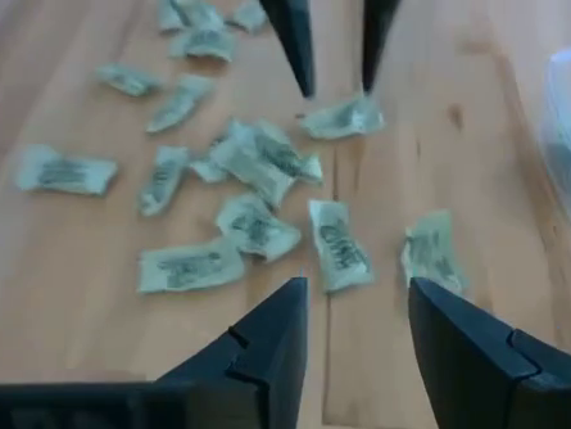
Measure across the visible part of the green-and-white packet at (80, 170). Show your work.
Real size ≈ 6.1 cm
Endpoints: (19, 167), (115, 173)
Size in the image = sqrt((115 - 19)^2 + (173 - 167)^2) = 96 px
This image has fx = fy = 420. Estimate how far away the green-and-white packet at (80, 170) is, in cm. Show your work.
Depth = focal length * real size / size in the image = 420 * 6.1 / 96 = 26.7 cm
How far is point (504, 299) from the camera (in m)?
0.220
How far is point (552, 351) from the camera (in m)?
0.068
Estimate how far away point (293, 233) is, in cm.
23.2
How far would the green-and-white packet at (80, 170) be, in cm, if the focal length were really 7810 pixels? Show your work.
Depth = focal length * real size / size in the image = 7810 * 6.1 / 96 = 496.3 cm
